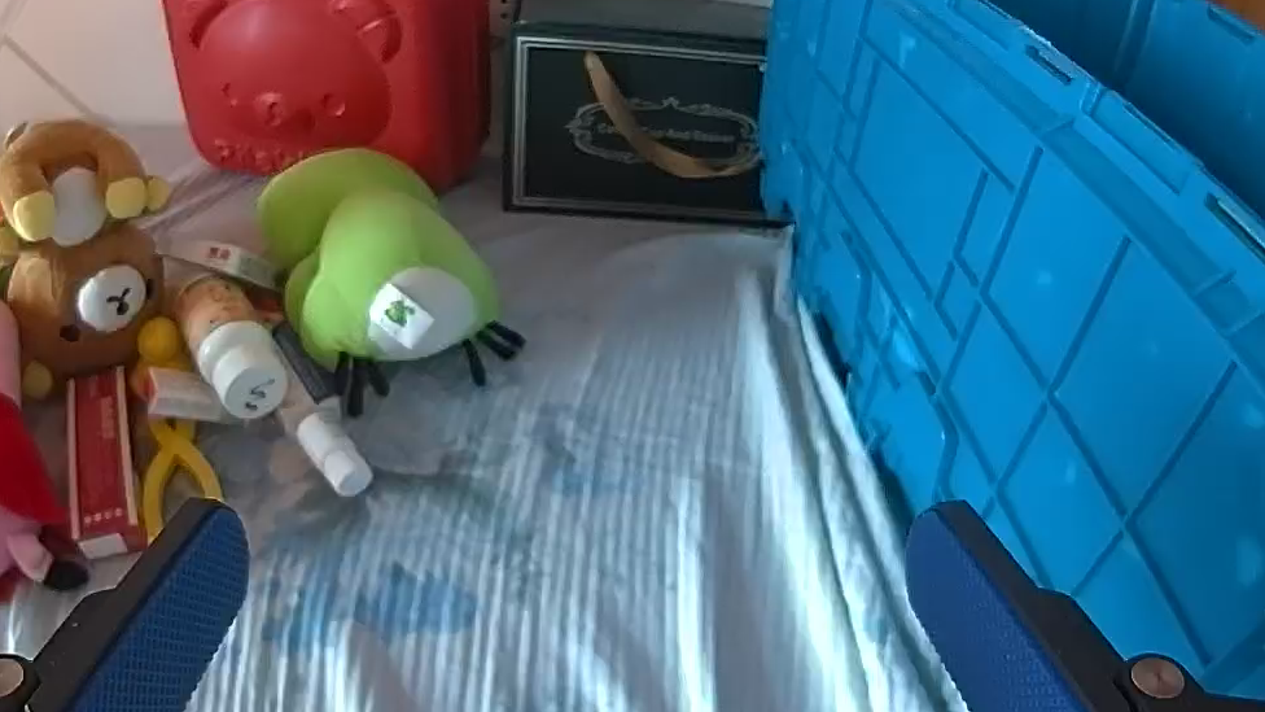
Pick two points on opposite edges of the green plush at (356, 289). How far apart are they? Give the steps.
Physical span ≈ 12.4 cm
Edge pixels: (292, 322), (461, 237)
Apparent span = √((461 − 292)² + (322 − 237)²) = 189 px
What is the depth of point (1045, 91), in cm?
26.1
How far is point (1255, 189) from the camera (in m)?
0.463
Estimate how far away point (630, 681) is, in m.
0.360
